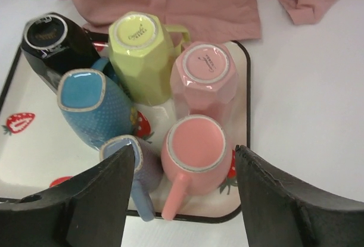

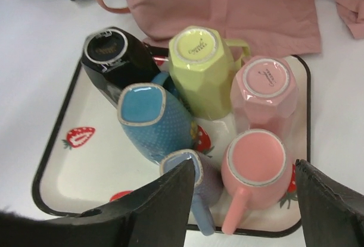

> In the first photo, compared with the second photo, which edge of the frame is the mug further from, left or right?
Right
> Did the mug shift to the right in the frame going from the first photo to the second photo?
Yes
